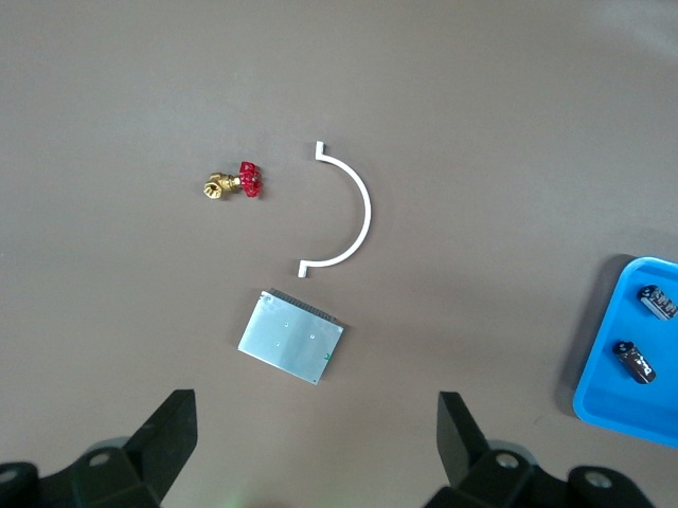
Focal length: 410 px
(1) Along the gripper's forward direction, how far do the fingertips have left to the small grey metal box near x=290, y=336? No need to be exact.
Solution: The small grey metal box: 0.43 m.
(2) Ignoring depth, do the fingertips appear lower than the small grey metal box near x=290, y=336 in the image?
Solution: Yes.
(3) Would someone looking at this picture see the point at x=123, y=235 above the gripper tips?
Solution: Yes.
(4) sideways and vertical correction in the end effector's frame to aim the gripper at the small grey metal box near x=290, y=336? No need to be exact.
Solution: Move 0.07 m to the left and 0.09 m down.
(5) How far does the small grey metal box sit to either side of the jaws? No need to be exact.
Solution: Around 0.07 m to the left.
